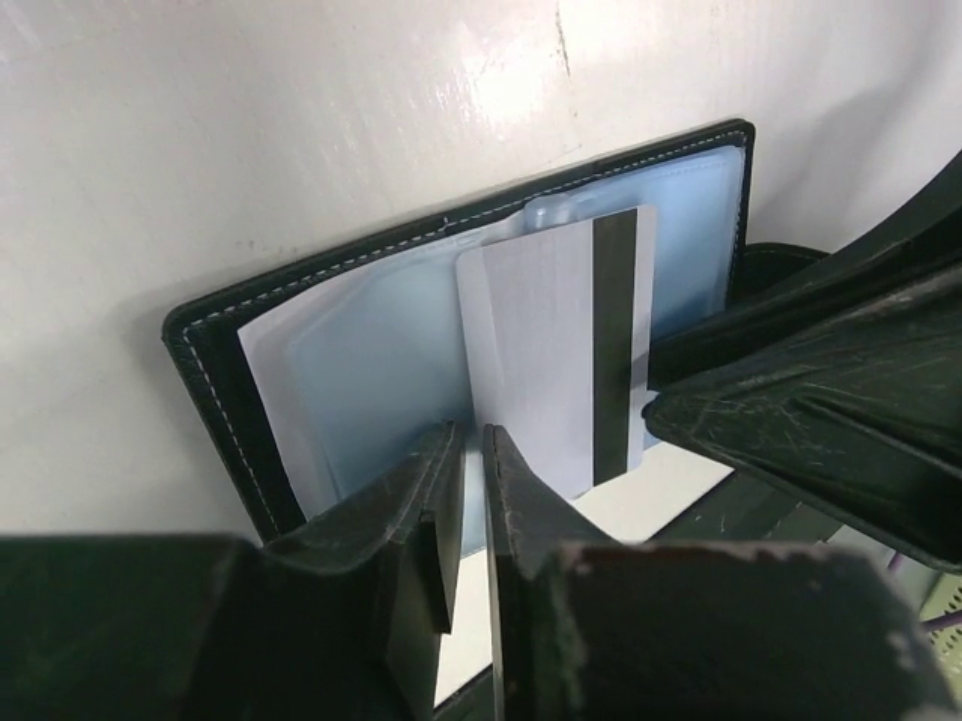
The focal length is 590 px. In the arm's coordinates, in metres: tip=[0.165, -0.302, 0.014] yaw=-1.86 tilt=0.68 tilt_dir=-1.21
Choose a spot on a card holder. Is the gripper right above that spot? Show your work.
Card holder: at (202, 329)
Going straight down, the gripper lands at: (469, 430)
Gap right in the image ≈ -0.055 m
Gap up in the image ≈ 0.041 m
Image right, in the arm's axes = (cos(yaw), sin(yaw)) = (cos(-1.86), sin(-1.86)) = (-0.285, -0.958)
Image up, in the arm's axes = (-sin(yaw), cos(yaw)) = (0.958, -0.285)
Move = gap right · image right + gap up · image up = -0.055 · (-0.285, -0.958) + 0.041 · (0.958, -0.285) = (0.055, 0.041) m
Goal = tip + move = (0.165, -0.302) + (0.055, 0.041) = (0.220, -0.261) m
Distance to move = √(0.055² + 0.041²) = 0.069 m
Lined up (within 0.02 m)? 0.069 ≥ 0.02, so no
